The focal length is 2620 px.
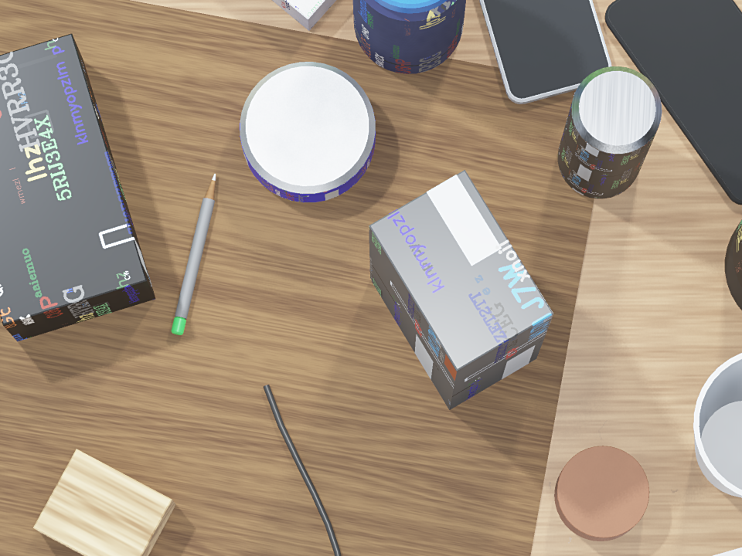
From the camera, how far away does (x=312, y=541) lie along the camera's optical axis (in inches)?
63.90

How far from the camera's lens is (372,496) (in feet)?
5.34

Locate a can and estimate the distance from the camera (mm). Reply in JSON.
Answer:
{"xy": [608, 131], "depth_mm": 1532}

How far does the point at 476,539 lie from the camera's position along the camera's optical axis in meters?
1.62

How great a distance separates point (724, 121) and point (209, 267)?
0.34m

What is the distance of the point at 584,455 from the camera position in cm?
160.6

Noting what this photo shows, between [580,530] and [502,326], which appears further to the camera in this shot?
[580,530]

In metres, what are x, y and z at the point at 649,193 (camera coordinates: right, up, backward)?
(0.177, 0.054, -1.663)

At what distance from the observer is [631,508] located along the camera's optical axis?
1.60 m

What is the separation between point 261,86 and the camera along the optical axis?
1640mm

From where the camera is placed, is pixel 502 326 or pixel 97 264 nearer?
pixel 502 326

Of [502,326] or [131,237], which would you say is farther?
[131,237]

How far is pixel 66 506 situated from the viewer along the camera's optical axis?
1595 millimetres

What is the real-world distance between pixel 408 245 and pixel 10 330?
10.84 inches

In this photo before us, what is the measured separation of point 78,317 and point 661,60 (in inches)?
15.90

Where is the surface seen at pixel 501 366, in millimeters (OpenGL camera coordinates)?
(78, -53, -1572)

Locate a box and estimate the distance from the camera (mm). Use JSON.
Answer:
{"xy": [60, 198], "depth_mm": 1596}

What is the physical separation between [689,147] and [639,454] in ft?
0.66

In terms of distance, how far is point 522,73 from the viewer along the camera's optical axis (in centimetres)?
166.8
